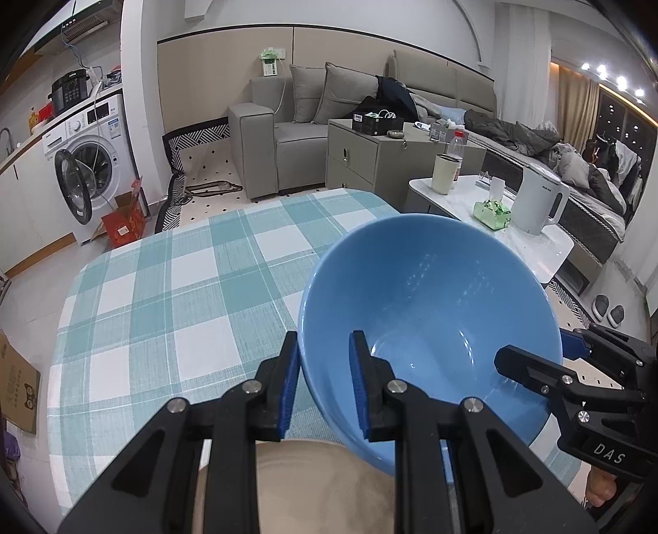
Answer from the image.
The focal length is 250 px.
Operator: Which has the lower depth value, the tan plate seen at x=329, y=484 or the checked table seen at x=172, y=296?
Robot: the tan plate
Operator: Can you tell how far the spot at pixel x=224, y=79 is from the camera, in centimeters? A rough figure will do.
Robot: 133 centimeters
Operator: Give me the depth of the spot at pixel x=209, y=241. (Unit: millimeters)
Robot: 399 millimeters
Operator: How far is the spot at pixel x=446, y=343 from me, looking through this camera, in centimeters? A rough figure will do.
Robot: 18 centimeters
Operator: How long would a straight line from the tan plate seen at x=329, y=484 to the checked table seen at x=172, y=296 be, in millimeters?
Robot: 304 millimeters
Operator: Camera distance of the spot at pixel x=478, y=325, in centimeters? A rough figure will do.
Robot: 17 centimeters
